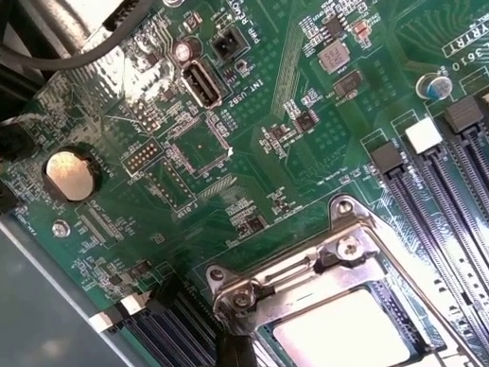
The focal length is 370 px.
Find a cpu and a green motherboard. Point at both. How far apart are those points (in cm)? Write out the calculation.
Cpu: pixel (341, 336), depth ≈ 14.5 cm
Green motherboard: pixel (214, 171), depth ≈ 13.5 cm
Gap across the image ≈ 8.0 cm
Depth gap = 14.5 − 13.5 = 1.0 cm
Total distance = √(gap across the image² + depth gap²) = √(8.0² + 1.0²) = 8.1 cm
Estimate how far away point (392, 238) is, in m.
0.13
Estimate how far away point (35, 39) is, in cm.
14.4
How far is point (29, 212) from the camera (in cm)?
16.2
